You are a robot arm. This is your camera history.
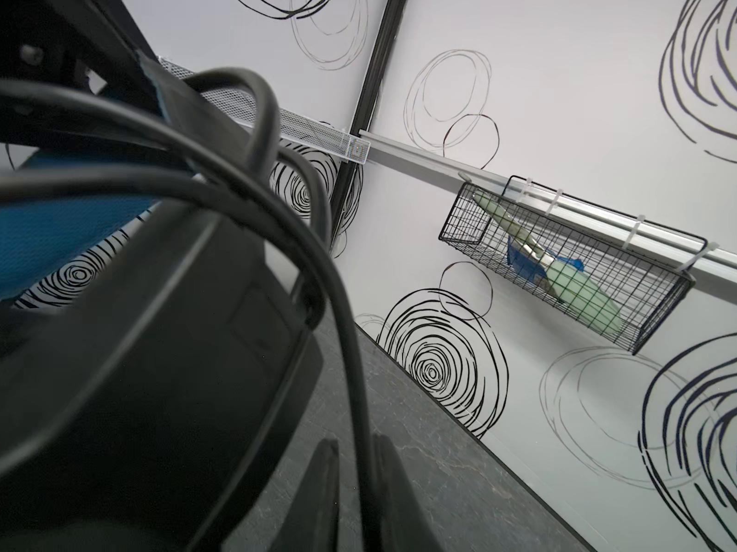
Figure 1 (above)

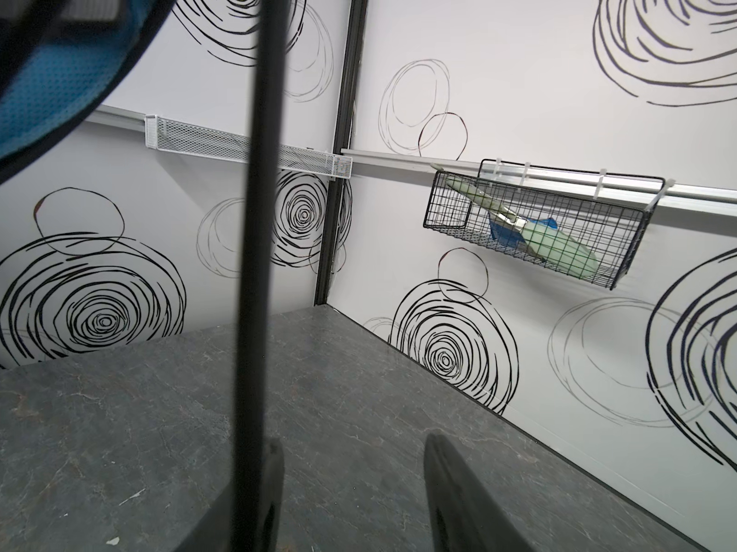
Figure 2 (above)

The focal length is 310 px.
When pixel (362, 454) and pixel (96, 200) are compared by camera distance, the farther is pixel (96, 200).
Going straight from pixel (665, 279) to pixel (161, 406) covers 78 centimetres.
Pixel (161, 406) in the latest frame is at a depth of 46 centimetres.
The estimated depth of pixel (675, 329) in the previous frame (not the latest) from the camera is 46 centimetres.
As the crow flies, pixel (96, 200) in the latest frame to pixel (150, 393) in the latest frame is 34 centimetres.
